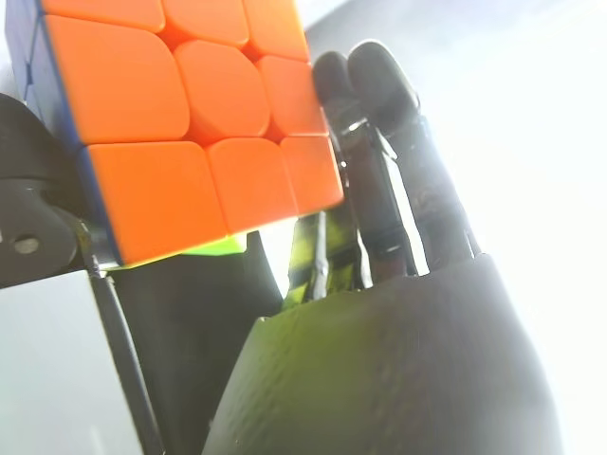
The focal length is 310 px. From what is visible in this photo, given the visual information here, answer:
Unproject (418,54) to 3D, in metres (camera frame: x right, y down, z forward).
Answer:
(0.104, -0.208, 0.345)

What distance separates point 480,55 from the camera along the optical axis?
32.0 cm

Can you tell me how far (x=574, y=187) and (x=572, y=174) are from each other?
12 millimetres

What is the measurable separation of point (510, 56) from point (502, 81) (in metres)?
0.025

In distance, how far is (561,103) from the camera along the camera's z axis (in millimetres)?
296

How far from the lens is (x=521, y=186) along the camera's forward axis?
31.8 centimetres

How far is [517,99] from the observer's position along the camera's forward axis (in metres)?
0.311

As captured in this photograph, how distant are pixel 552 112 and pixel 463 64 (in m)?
0.100

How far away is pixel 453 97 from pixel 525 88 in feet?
0.220

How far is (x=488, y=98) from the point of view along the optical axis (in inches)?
12.65

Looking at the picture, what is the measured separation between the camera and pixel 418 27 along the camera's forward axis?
1.121 feet

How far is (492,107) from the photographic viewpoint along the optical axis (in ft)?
1.053

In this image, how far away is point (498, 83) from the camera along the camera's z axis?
316 mm

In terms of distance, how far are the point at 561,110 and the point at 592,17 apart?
86 mm

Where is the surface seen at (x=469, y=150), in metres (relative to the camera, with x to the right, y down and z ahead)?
(0.155, -0.098, 0.334)

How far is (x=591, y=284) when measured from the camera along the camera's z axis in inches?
11.70

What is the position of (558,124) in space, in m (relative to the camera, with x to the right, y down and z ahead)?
(0.226, -0.114, 0.299)

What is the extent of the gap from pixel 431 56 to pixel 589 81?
15.1 centimetres
